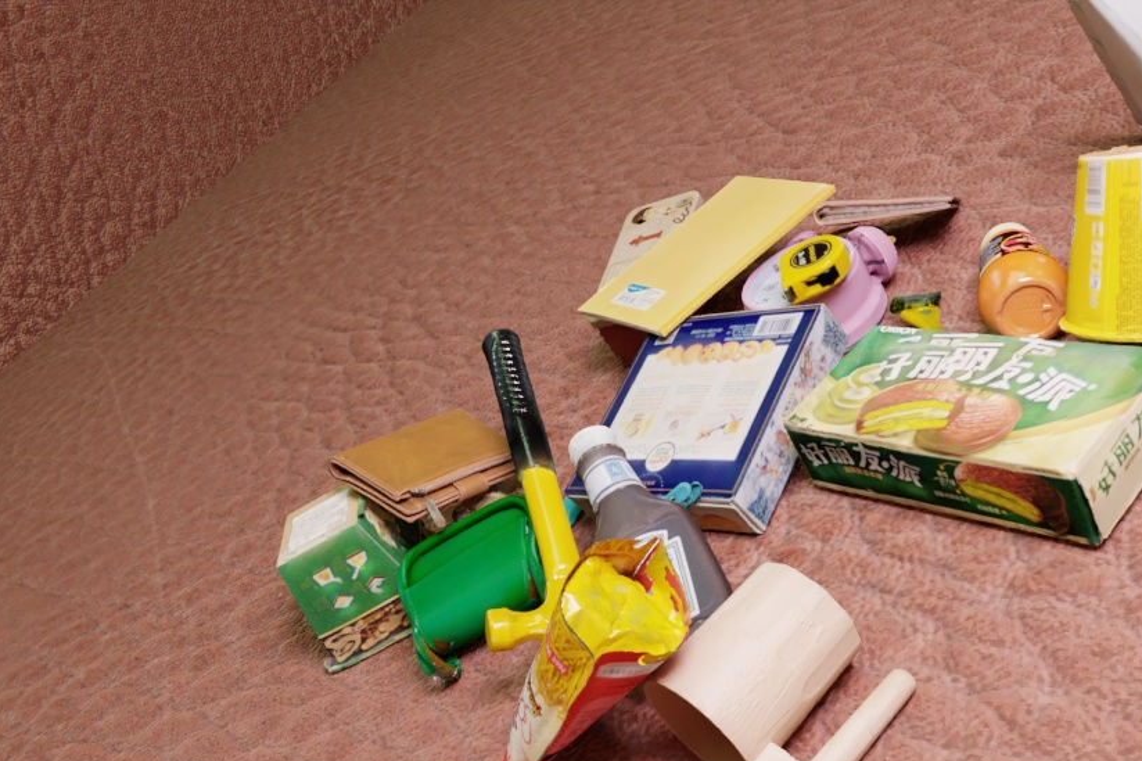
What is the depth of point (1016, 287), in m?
0.909
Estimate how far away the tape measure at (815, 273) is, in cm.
99.8
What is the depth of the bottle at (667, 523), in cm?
86.3
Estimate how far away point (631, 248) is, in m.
1.173
